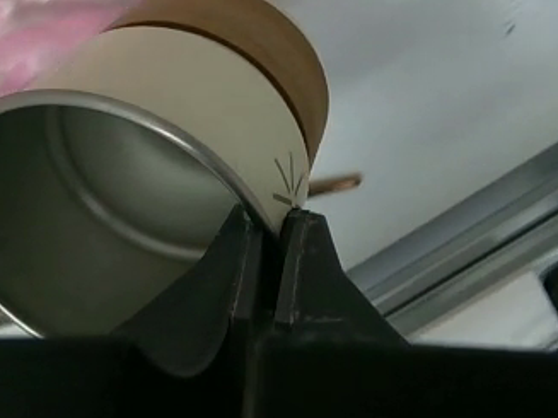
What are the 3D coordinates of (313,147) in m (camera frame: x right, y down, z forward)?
(0.009, -0.016, 0.170)

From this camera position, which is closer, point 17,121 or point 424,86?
point 17,121

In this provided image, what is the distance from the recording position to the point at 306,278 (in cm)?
10.3

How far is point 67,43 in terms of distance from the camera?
9.23 inches

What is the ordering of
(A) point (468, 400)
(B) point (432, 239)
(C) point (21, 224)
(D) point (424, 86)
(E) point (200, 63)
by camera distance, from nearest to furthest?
(A) point (468, 400)
(E) point (200, 63)
(C) point (21, 224)
(D) point (424, 86)
(B) point (432, 239)

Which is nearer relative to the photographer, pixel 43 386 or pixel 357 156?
pixel 43 386

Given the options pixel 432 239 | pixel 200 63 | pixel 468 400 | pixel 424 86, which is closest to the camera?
pixel 468 400

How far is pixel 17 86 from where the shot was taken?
0.24m

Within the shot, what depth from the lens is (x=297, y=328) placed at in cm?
8.4

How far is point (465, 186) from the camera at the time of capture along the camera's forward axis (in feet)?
0.97

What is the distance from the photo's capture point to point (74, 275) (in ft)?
0.56

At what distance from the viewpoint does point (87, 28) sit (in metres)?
0.23

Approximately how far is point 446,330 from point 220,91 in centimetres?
22.6

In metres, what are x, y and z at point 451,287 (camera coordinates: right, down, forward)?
(0.083, 0.037, 0.322)

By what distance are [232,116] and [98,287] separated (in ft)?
0.21

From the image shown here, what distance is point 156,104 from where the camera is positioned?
123mm

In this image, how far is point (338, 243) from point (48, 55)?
145 mm

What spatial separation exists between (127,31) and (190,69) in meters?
0.02

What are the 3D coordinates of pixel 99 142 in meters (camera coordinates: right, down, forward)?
(-0.046, -0.017, 0.172)

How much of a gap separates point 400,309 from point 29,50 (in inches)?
7.93

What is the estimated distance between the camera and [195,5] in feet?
0.52

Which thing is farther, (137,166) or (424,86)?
(424,86)
